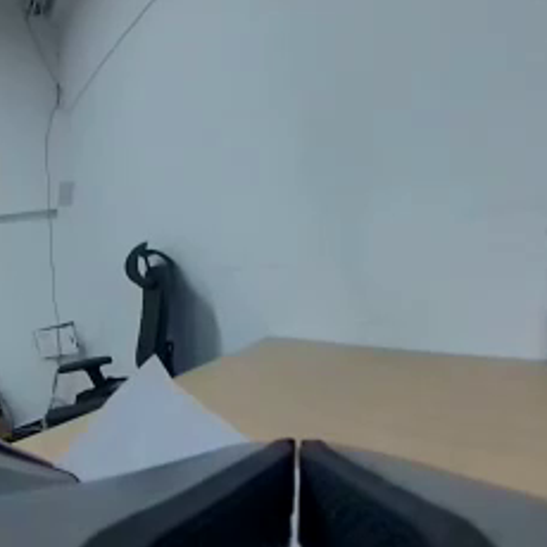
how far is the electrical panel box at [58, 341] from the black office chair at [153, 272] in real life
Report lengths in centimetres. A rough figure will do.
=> Approx. 136 cm
